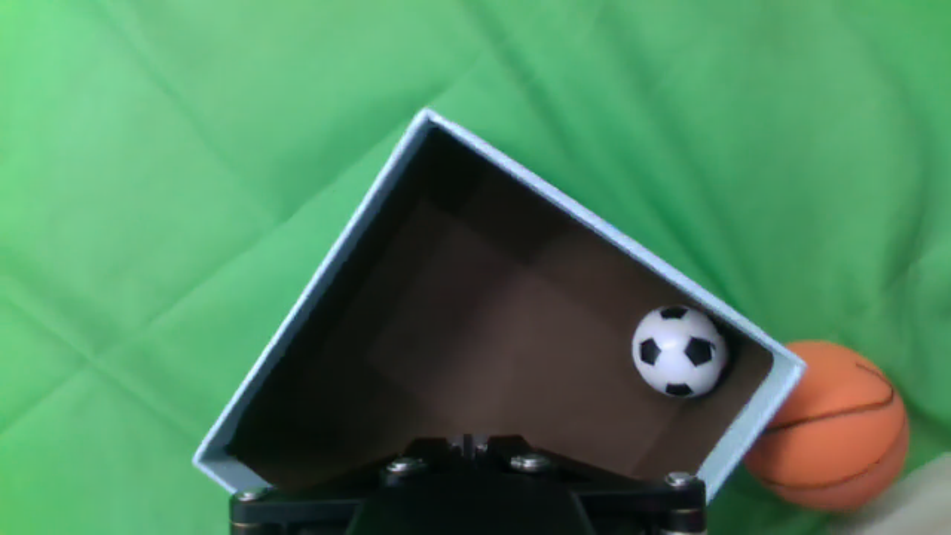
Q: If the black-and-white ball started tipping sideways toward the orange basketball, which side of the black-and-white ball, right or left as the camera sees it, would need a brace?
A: right
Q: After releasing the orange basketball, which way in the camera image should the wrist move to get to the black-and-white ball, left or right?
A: left
